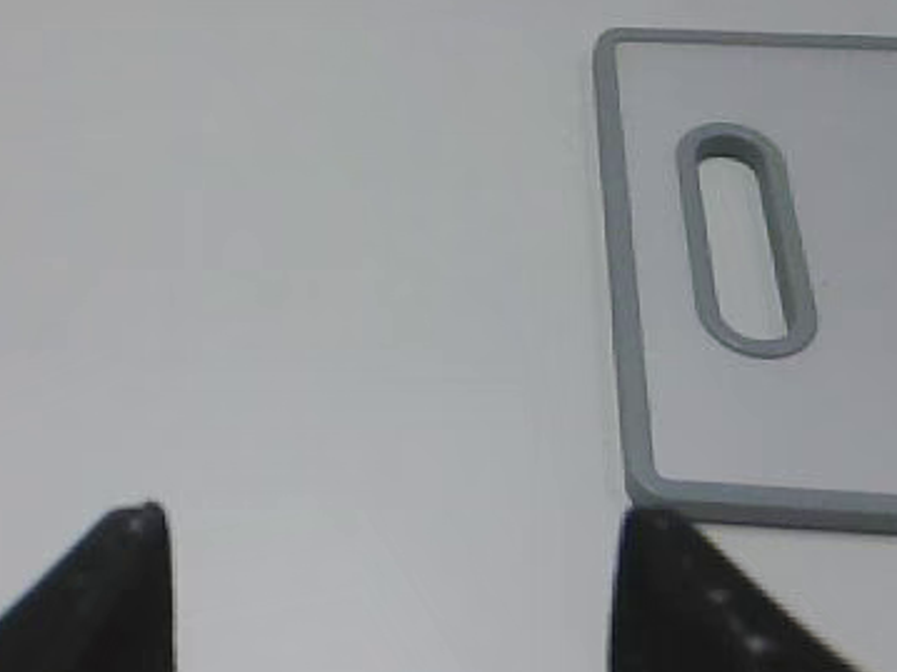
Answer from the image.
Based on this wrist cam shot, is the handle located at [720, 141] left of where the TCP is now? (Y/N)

N

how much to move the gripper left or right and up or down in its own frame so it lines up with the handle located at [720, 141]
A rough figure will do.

It's 13 centimeters to the right and 5 centimeters down.

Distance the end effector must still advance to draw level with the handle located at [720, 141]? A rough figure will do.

About 36 centimeters along the axis.

